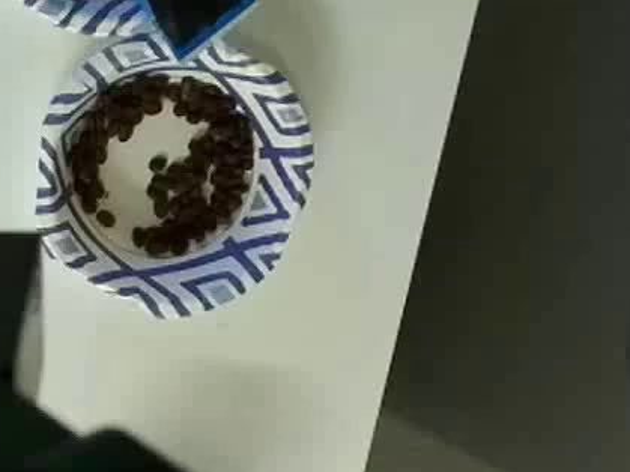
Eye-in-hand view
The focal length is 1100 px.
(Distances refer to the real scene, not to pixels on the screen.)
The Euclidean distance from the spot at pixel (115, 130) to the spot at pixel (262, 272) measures 11cm.
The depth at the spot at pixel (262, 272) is 58cm.
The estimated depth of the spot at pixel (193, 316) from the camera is 60cm.
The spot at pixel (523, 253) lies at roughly 100cm from the camera.
